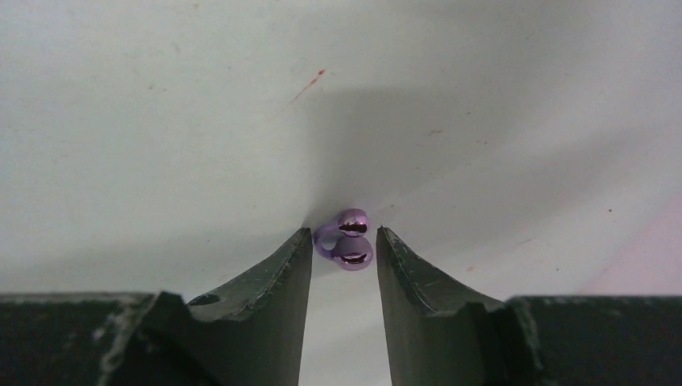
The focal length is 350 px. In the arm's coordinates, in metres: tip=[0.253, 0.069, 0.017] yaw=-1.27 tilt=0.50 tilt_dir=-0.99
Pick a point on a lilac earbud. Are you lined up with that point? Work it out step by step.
Lilac earbud: at (351, 253)
Spot straight below the gripper: (339, 229)
Error right in the image ≈ 0.002 m
Error up in the image ≈ -0.010 m
Image right, in the arm's axes = (cos(yaw), sin(yaw)) = (cos(-1.27), sin(-1.27)) = (0.296, -0.955)
Image up, in the arm's axes = (-sin(yaw), cos(yaw)) = (0.955, 0.296)
Move = error right · image right + error up · image up = 0.002 · (0.296, -0.955) + (-0.010) · (0.955, 0.296) = (-0.009, -0.005) m
Target = tip + move = (0.253, 0.069) + (-0.009, -0.005) = (0.244, 0.064) m
Distance to move = √((-0.009)² + (-0.005)²) = 0.010 m
Lined up (within 0.02 m)? 0.010 < 0.02, so yes
